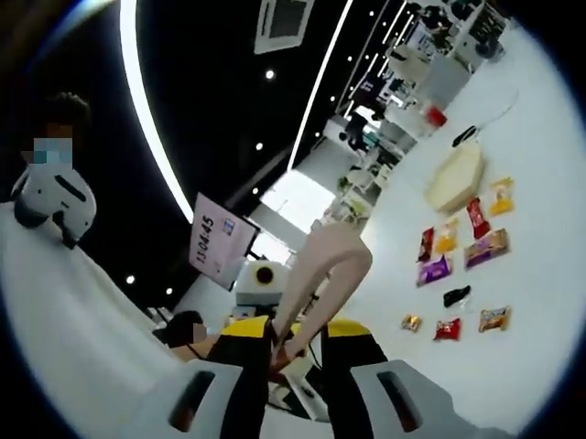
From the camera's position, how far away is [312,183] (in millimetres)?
6040

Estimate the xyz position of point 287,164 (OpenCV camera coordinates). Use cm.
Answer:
(-30.0, -195.3, 581.8)

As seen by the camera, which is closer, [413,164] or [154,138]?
[413,164]

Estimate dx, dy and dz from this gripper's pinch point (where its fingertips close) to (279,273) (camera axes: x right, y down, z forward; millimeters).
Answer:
(-34, 8, 126)

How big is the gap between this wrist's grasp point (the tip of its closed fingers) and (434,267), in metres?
0.276

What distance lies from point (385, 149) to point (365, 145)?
1.551 feet

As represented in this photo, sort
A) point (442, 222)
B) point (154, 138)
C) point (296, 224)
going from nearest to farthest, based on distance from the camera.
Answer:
point (442, 222), point (154, 138), point (296, 224)

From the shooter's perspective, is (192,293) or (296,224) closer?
(192,293)

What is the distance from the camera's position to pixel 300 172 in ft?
19.650

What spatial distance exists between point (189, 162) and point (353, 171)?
2.921 meters

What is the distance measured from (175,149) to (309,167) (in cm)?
444.1

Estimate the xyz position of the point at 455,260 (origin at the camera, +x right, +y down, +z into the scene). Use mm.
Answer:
(273, 57, 247)

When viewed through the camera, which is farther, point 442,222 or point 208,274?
point 208,274

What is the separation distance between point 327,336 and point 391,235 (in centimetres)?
59.5

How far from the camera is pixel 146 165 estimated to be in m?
1.862

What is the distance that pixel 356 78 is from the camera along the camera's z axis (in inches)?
187.60

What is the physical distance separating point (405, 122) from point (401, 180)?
31.0 cm

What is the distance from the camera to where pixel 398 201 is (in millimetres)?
721

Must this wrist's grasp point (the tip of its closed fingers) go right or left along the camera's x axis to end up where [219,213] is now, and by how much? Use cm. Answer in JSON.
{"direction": "left", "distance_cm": 36.9}

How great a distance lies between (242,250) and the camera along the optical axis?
0.930 meters

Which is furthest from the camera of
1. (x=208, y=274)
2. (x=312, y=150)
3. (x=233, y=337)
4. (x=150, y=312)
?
(x=312, y=150)

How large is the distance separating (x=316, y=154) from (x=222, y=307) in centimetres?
547.1

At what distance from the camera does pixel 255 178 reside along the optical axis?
4.621 meters

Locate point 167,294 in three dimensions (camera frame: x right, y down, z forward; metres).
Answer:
(-3.081, 1.603, 3.661)

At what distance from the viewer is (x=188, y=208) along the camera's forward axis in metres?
2.505

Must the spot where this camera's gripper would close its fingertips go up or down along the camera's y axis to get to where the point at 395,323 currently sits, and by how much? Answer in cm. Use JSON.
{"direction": "down", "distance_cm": 12.8}

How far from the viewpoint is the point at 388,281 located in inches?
17.07
